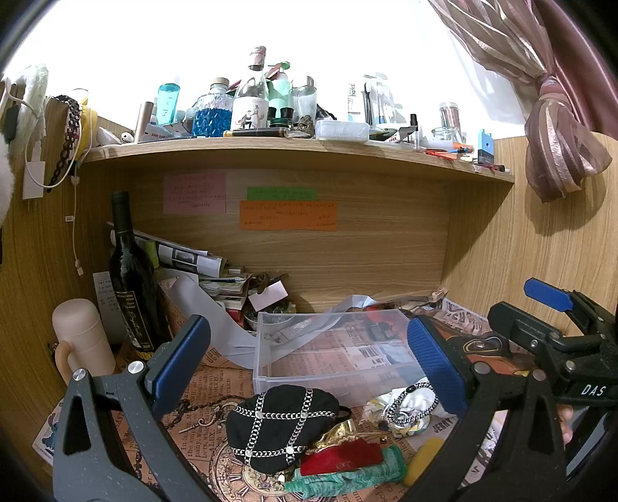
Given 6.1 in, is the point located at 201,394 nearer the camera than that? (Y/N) N
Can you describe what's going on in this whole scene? A black gripper with blue pads reaches into a wooden nook whose surface is covered with printed paper. A clear plastic container sits in the middle, with a dark bottle and a pale flask to the left and a pile of fabric and shiny items in front. Above, a curved shelf holds many bottles and small items, and a tied curtain hangs at the upper right.
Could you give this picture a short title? Cluttered Wooden Desk Nook with Gripper
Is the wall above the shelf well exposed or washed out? Washed out, almost pure white
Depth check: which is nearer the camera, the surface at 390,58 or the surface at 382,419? the surface at 382,419
